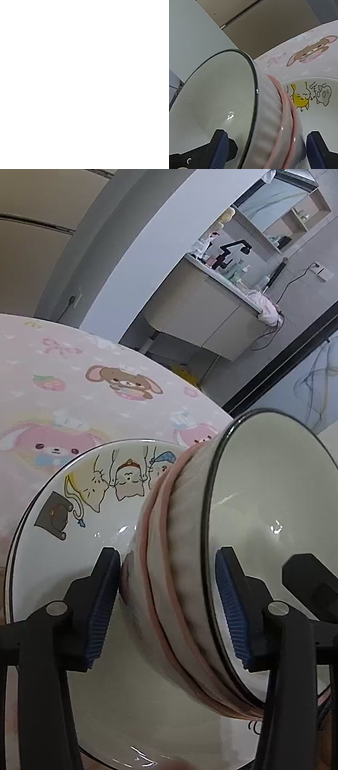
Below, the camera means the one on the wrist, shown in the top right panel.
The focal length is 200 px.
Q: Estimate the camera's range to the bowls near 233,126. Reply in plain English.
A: From the lens, the bowls near 233,126 are about 5.9 inches away.
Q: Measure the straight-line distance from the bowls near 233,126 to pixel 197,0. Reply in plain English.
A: Straight-line distance, the bowls near 233,126 to pixel 197,0: 44.1 inches.
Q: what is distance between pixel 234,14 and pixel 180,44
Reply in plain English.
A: From pixel 234,14 to pixel 180,44 it is 36.3 inches.
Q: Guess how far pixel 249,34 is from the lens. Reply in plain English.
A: The scene depth at pixel 249,34 is 47.1 inches.
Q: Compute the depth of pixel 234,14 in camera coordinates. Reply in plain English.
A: The distance between the camera and pixel 234,14 comes out to 44.3 inches.
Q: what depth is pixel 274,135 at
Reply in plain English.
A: In camera coordinates, pixel 274,135 has a depth of 3.7 inches.
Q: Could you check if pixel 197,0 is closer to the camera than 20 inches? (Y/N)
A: N
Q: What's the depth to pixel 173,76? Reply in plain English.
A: The camera sees pixel 173,76 at a depth of 142.6 inches.
